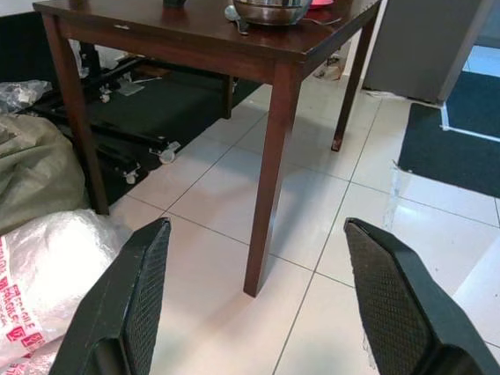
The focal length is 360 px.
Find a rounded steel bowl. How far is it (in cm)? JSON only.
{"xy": [271, 3], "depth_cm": 66.6}
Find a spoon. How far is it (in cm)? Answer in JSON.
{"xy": [231, 14], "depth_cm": 76.4}
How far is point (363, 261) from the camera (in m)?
0.098
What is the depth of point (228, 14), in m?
0.765
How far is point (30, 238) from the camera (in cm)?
74.8
